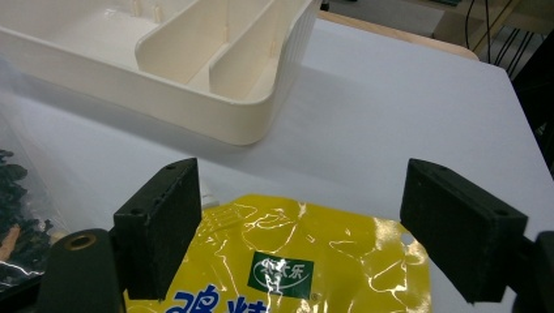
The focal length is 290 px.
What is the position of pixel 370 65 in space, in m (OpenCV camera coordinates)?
(0.098, -0.095, 0.296)

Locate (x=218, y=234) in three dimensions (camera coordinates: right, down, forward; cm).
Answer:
(-3.0, 4.1, 14.7)

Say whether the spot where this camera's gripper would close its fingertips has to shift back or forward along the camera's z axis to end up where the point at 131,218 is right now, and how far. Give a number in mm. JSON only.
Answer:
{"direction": "back", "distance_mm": 50}

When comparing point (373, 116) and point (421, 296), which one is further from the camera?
point (373, 116)

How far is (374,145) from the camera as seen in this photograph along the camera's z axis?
224 millimetres

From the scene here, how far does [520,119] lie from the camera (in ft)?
0.886

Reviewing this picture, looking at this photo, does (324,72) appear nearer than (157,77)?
No

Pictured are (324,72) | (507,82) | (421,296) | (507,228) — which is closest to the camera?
(507,228)

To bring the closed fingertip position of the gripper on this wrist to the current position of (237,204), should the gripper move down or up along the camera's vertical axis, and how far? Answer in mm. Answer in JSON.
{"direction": "down", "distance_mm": 20}

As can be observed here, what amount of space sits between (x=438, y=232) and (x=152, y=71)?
0.181 metres

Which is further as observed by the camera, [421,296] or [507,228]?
[421,296]

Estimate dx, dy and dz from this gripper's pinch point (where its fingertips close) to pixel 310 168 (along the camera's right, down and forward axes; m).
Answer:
(0.015, 0.002, 0.090)

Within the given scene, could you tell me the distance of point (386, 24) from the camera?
170.3cm

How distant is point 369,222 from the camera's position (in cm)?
16.3

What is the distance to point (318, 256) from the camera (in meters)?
0.148

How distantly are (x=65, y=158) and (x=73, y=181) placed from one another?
0.021 metres

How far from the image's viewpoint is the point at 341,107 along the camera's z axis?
0.249 meters

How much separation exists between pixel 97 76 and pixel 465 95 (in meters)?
0.323

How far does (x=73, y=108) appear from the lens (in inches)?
8.31

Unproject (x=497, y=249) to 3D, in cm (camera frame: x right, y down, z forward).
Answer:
(5.3, 2.2, 6.7)

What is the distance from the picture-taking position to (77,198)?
0.548 ft

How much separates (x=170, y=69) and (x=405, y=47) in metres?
0.269

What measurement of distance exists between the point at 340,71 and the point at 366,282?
0.206 meters

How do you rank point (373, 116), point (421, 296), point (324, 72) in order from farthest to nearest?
point (324, 72), point (373, 116), point (421, 296)

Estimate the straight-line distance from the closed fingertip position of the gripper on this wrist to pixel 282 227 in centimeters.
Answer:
5.4

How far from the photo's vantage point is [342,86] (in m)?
0.268

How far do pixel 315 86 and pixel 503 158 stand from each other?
169mm
